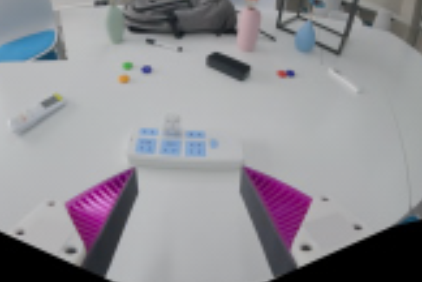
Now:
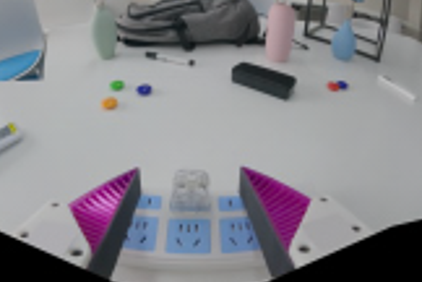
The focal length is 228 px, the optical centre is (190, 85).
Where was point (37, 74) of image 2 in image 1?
[56, 54]
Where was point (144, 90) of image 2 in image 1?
[147, 69]
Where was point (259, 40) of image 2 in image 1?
[234, 31]
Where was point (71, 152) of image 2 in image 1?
[103, 110]
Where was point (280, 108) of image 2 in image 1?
[236, 88]
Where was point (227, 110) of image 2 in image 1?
[200, 86]
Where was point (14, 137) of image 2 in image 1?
[60, 103]
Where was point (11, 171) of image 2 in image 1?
[62, 125]
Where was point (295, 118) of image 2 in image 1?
[245, 94]
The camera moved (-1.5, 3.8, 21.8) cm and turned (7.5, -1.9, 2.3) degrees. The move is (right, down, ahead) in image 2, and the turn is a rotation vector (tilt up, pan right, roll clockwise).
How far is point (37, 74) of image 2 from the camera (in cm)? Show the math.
Match in image 1: (56, 54)
Lens distortion: too large to triangulate
Estimated depth ≈ 71.1 cm
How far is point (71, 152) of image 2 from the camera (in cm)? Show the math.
Match in image 1: (103, 110)
Lens distortion: too large to triangulate
Estimated depth ≈ 28.5 cm
